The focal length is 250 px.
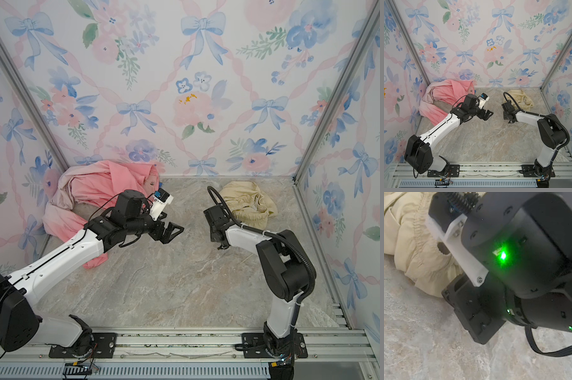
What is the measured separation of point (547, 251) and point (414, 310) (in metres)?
0.251

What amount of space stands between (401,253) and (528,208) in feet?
0.809

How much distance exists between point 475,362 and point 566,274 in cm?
22.8

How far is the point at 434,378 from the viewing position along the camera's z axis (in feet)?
1.057

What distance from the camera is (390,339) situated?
32.6 centimetres

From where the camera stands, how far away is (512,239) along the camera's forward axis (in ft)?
0.488

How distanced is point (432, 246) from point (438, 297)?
0.275 feet

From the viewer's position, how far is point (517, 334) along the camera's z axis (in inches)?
16.06

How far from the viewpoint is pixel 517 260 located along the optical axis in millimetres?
155

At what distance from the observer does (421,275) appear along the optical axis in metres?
0.357

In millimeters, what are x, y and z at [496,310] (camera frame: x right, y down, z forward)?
(16, 25, 266)

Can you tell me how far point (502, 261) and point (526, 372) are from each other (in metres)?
0.266

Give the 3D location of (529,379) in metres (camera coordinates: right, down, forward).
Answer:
(0.071, 0.127, 0.374)

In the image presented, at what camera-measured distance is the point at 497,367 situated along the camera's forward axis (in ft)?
1.198

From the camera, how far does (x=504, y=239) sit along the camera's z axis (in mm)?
149

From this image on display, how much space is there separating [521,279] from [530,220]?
0.033m

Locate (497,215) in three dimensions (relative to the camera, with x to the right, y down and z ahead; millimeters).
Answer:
(10, -39, 162)

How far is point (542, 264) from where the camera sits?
158 mm
